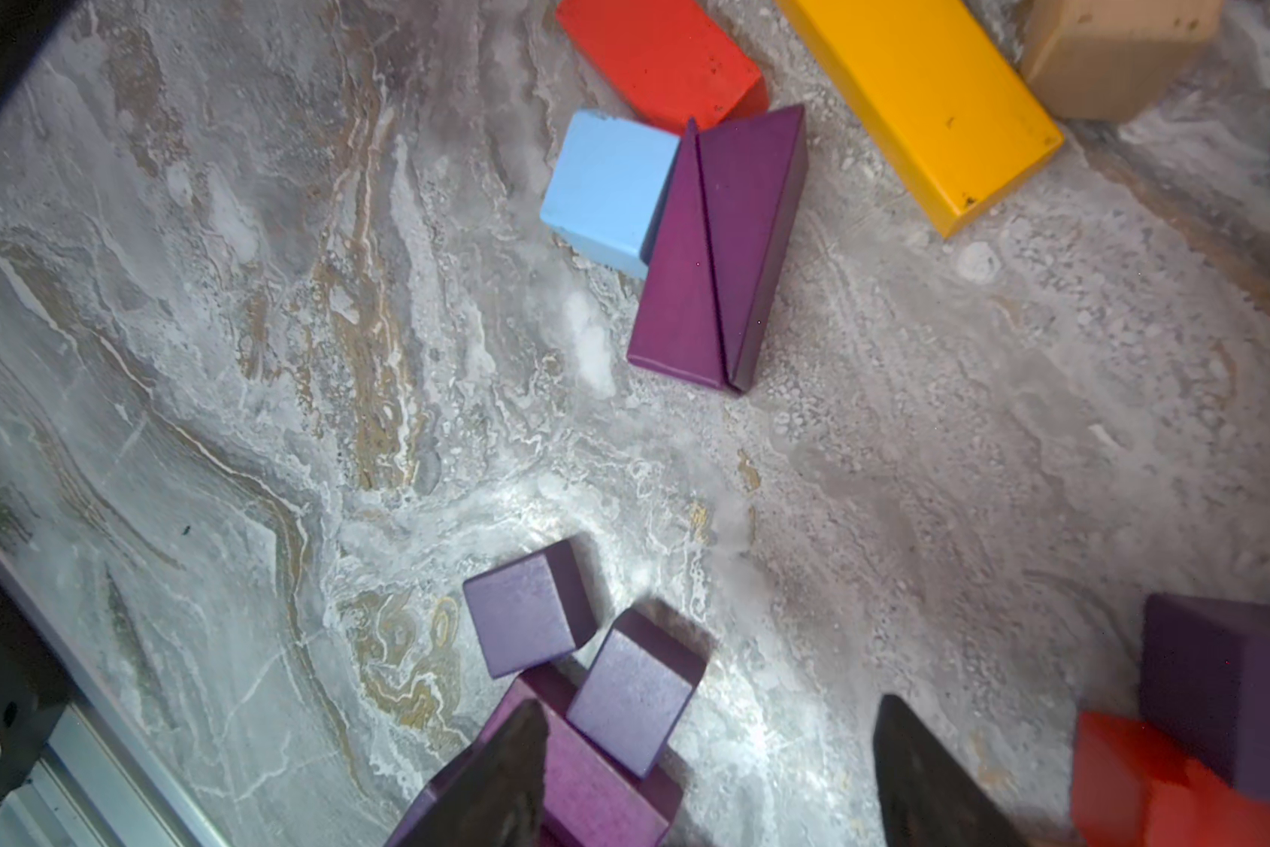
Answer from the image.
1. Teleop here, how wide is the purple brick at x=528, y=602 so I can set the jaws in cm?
About 3.4 cm.
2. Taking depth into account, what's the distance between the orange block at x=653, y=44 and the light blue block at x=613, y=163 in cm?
About 4.1 cm.
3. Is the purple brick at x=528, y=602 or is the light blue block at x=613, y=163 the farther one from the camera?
The purple brick.
